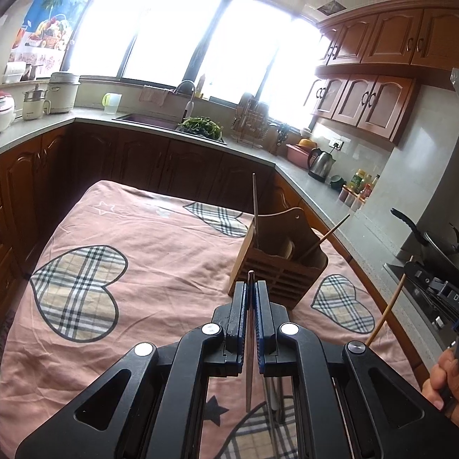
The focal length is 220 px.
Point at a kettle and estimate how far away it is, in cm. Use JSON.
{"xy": [322, 165], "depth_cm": 152.2}
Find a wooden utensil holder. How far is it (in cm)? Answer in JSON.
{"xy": [288, 279], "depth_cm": 38.4}
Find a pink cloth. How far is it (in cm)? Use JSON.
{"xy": [173, 282], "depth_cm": 36.6}
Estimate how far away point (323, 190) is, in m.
1.305
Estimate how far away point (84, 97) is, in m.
1.225
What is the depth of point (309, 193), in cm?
107.3
